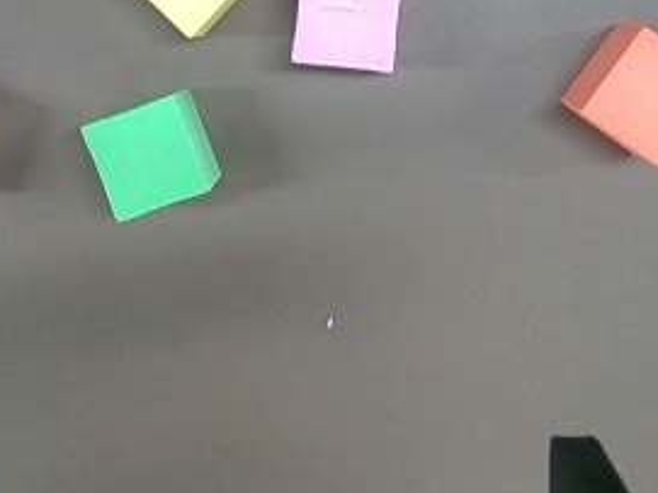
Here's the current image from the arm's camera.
If this photo were rotated 90 degrees counterclockwise, would the pale pink block at (345, 13) end up below or above the green block at (151, 151)? above
Which edge should a side-to-side scan start from, right or left, if the green block at (151, 151) is meant to come after the pale pink block at (345, 13)? right
